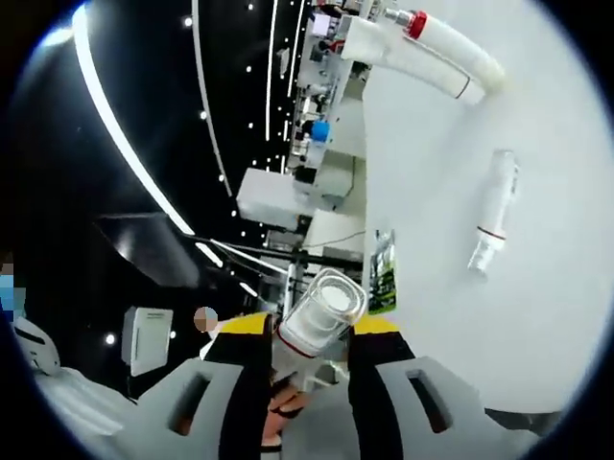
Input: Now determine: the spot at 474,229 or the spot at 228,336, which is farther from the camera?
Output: That would be the spot at 474,229.
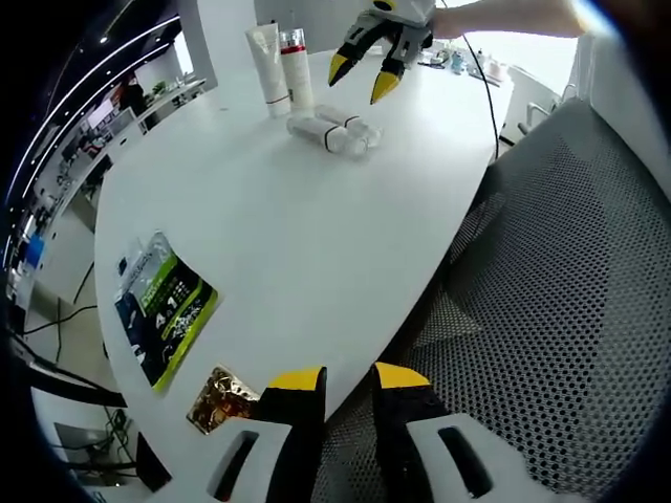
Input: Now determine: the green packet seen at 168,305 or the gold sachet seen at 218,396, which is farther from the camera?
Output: That would be the green packet.
